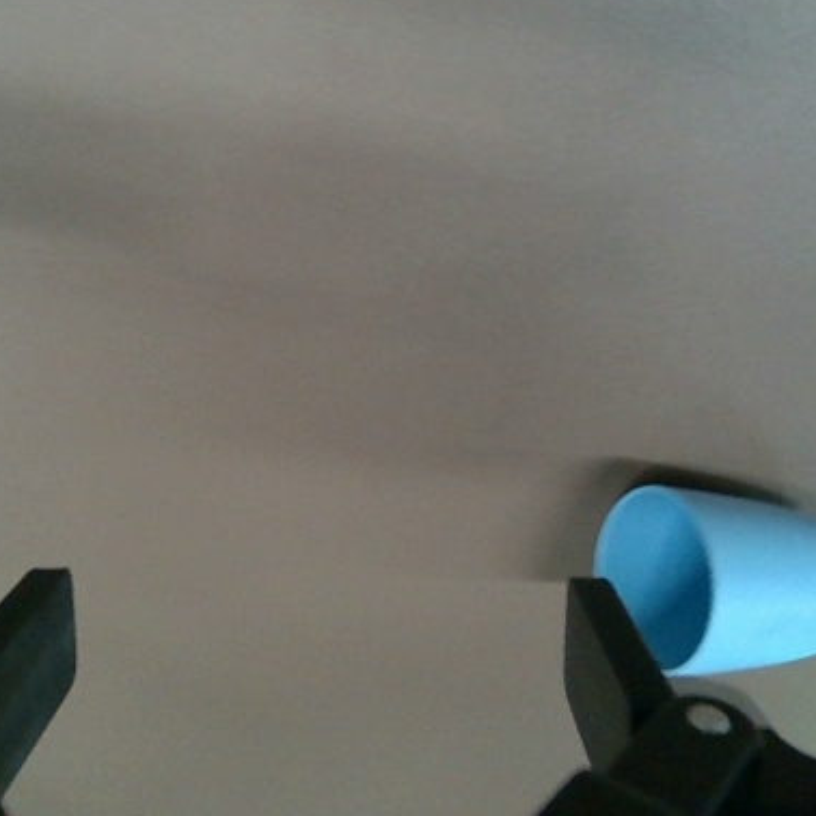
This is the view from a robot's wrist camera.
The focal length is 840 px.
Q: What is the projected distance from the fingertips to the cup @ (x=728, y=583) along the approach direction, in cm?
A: Looks like 16.1 centimetres.
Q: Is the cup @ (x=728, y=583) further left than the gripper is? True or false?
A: false
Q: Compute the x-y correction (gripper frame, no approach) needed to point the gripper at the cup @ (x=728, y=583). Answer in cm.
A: Shift 15.1 centimetres to the right and 6.2 centimetres down.
